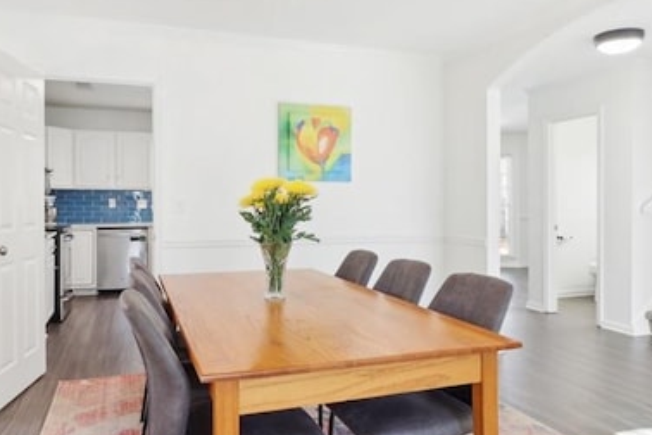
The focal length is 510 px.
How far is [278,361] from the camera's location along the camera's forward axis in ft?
4.54

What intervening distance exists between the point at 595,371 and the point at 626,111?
257 centimetres

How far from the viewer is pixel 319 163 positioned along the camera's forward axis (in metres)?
4.39

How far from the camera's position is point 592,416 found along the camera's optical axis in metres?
2.85

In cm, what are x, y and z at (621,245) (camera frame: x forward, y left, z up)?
(488, -277, -27)

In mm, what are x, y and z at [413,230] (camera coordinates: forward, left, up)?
(4773, -808, -120)

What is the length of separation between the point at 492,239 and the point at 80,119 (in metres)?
5.69

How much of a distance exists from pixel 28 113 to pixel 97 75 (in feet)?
2.07

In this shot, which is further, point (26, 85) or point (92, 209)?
point (92, 209)

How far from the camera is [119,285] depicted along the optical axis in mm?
6662

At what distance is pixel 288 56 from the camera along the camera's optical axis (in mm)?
4291

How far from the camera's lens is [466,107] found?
181 inches

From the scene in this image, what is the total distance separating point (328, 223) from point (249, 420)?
2888mm

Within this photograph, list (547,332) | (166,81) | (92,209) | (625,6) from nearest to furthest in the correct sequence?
(625,6), (166,81), (547,332), (92,209)

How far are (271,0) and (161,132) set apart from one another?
4.36 ft

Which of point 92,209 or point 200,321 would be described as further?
point 92,209

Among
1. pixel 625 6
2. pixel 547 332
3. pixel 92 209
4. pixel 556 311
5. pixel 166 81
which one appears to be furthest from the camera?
pixel 92 209

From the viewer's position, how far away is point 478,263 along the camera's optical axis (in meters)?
4.43

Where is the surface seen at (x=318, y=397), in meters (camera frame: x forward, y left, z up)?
(1.42, 0.02, -0.50)

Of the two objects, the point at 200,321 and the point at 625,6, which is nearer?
the point at 200,321

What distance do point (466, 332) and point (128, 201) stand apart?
6389 millimetres

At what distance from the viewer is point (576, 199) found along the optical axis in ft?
22.6

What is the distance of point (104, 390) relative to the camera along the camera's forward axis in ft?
10.3
